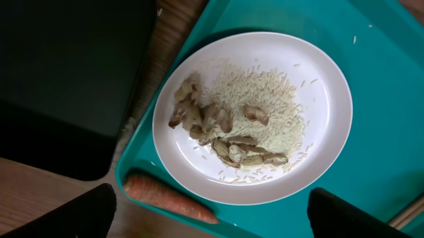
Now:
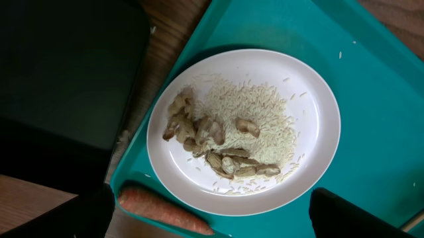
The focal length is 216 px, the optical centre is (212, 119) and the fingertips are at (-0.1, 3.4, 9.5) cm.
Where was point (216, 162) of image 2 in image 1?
[223, 150]
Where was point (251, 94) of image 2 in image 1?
[260, 80]
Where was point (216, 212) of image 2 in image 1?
[221, 201]
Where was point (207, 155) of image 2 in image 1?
[214, 143]
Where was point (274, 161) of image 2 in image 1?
[282, 150]
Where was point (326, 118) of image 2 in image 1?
[337, 106]
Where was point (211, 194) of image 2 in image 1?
[216, 183]
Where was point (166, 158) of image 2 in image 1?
[172, 146]
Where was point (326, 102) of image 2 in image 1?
[338, 90]
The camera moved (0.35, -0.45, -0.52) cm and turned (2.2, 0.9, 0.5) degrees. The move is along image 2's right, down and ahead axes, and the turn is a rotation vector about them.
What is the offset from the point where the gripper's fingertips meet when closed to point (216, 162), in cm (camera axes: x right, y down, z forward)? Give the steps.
Same point in image 1: (223, 150)
Lens distortion: small
With the camera's turn undone = (223, 150) rotated by (-2.2, -0.9, -0.5) degrees = (220, 158)
Parallax in x = 220 - 216 = 4 px, too small to triangulate
Estimated depth ≈ 21.2 cm
Right of the camera = (x - centre x) * depth / focal length = (216 - 212) * 21.2 / 216 = 0.4 cm
Down from the camera = (y - centre y) * depth / focal length = (162 - 119) * 21.2 / 216 = 4.2 cm
From the fingertips = (right, down, depth) - fingertips = (0.4, 4.2, 21.2) - (-0.1, 3.4, 9.5) = (0.5, 0.8, 11.7) cm
Between the fingers? no
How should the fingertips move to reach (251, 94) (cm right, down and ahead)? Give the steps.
Same point in image 1: (260, 80)
Lens distortion: small
With the camera's turn undone = (260, 80) rotated by (-2.2, -0.9, -0.5) degrees = (256, 88)
Parallax in y = 88 - 94 = -6 px, too small to triangulate
Estimated depth ≈ 19.9 cm
Right of the camera = (x - centre x) * depth / focal length = (251 - 212) * 19.9 / 216 = 3.6 cm
Down from the camera = (y - centre y) * depth / focal length = (94 - 119) * 19.9 / 216 = -2.3 cm
From the fingertips = (right, down, depth) - fingertips = (3.6, -2.3, 19.9) - (-0.1, 3.4, 9.5) = (3.7, -5.7, 10.4) cm
Between the fingers? no
